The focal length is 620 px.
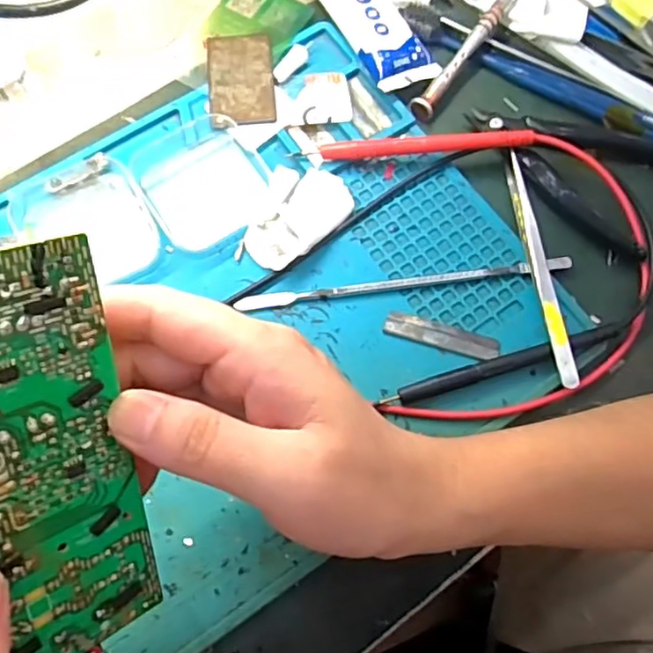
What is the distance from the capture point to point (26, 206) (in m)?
0.327

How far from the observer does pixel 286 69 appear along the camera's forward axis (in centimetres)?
35.8

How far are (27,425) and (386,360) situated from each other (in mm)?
174

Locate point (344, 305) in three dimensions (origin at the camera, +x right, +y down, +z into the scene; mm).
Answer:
(9, -10, 315)

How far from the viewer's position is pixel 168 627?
0.876 ft

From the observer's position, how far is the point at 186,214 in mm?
329

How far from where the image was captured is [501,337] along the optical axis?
1.013 ft

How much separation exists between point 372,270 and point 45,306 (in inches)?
7.28

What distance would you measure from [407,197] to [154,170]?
0.451 feet

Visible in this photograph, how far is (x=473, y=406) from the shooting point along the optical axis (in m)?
0.297

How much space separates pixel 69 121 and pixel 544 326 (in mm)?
287

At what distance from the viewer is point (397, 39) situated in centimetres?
35.4

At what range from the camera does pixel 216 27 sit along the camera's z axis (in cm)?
37.0

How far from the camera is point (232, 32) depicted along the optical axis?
14.44 inches

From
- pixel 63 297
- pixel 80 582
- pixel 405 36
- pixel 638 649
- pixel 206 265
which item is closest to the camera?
pixel 63 297

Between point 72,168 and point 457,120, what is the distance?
214mm

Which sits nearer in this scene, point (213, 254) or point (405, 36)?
point (213, 254)

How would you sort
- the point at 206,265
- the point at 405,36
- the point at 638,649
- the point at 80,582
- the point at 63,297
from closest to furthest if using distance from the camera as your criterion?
the point at 63,297
the point at 80,582
the point at 206,265
the point at 405,36
the point at 638,649

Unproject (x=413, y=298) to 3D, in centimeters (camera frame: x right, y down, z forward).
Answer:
(4.4, -1.4, 31.8)

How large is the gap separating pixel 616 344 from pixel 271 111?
0.723 feet

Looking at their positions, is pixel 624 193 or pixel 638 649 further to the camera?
pixel 638 649

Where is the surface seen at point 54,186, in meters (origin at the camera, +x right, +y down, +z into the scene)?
(-0.144, -0.074, 0.328)
